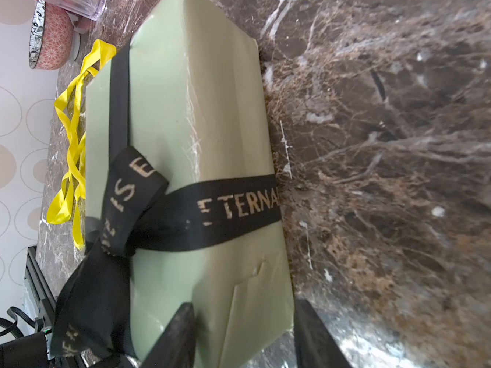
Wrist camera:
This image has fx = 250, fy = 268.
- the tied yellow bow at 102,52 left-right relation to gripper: Left
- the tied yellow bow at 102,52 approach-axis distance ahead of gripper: 29.1 cm
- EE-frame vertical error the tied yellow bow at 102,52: Up by 7.4 cm
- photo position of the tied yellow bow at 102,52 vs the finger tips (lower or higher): Higher
